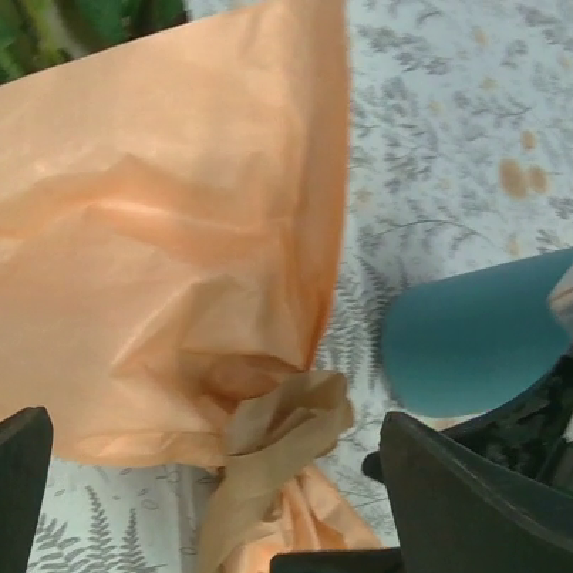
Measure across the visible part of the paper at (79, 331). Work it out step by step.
Real size ≈ 17.5 cm
Endpoints: (0, 89), (124, 466)
Size in the image = sqrt((124 - 0)^2 + (466 - 89)^2) = 397 px
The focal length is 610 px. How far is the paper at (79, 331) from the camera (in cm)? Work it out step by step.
Distance from the camera = focal length * real size / size in the image = 610 * 17.5 / 397 = 26.9 cm
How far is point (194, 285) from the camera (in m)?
0.277
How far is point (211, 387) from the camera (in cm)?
32.2
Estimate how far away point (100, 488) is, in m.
0.325
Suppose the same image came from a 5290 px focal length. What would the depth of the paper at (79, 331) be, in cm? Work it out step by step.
Distance from the camera = focal length * real size / size in the image = 5290 * 17.5 / 397 = 233.2 cm
